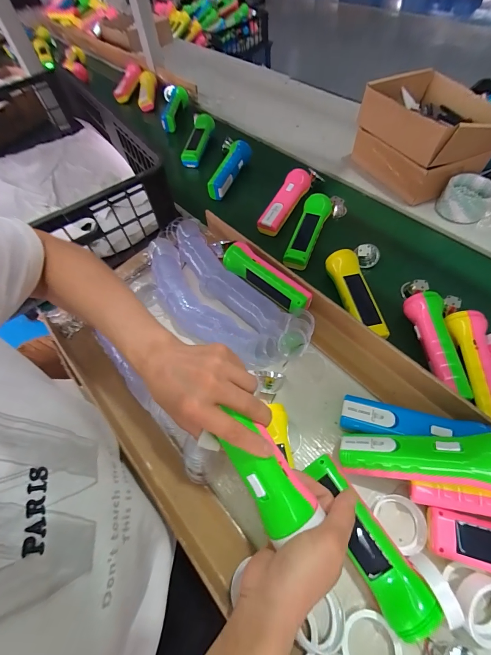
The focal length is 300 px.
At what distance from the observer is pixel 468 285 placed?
501mm

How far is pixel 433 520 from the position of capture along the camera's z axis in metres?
0.303

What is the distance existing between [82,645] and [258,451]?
172 millimetres

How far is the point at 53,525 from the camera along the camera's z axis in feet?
0.658

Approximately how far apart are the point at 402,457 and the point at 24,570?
1.054 feet

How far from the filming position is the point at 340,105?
0.853m

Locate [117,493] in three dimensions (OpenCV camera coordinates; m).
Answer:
(-0.114, 0.148, 0.266)

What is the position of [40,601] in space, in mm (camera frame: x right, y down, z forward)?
(-121, 162, 177)

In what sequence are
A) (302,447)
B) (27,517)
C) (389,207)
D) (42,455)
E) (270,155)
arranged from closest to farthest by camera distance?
(27,517) < (42,455) < (302,447) < (389,207) < (270,155)

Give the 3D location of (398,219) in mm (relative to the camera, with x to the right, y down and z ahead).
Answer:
(307, -216, 600)

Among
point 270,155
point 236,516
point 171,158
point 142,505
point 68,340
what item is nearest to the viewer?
point 142,505

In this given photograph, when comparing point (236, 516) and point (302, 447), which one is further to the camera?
point (302, 447)

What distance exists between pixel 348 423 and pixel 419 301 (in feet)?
0.709

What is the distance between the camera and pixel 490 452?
279mm

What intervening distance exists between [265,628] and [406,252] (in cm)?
56.9

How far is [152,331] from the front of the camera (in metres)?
0.305

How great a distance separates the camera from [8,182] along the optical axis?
739mm

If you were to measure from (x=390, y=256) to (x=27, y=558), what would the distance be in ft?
2.013

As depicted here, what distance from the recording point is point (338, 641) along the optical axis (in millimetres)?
272

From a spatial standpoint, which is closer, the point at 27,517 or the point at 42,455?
the point at 27,517

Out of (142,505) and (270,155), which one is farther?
(270,155)

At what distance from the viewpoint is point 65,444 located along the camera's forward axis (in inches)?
9.16

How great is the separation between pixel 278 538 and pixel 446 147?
644 millimetres
